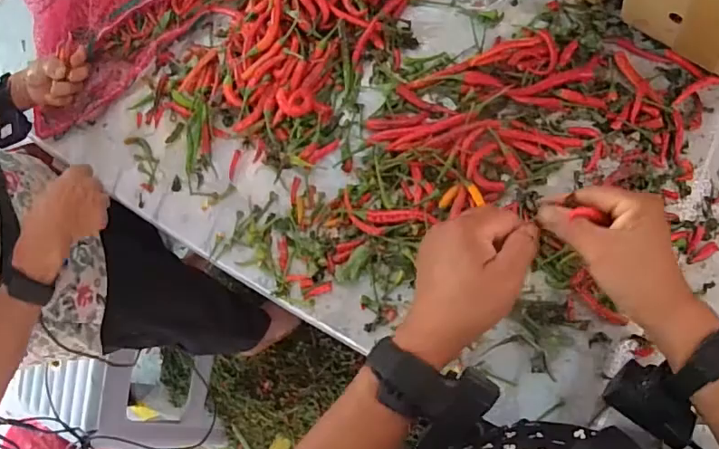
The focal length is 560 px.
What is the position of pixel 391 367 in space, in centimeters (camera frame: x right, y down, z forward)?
(1.9, 8.8, 33.5)

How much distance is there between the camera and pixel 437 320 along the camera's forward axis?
13.65 inches

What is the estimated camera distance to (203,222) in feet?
1.86

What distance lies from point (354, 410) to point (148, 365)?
1247 mm

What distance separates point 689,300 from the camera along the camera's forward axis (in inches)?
12.17

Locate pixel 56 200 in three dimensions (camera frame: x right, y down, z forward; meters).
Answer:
(-0.318, -0.035, 0.519)

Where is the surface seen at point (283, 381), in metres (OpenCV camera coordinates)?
(-0.175, 0.340, 1.195)

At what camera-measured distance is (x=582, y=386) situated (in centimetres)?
42.6

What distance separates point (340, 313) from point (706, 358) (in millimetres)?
313

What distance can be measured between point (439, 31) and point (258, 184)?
0.769 feet

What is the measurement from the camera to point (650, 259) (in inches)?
12.61

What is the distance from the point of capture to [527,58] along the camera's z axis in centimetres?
48.8

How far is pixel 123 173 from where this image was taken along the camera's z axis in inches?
24.35

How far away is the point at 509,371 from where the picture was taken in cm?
44.7

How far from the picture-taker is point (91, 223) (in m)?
0.53
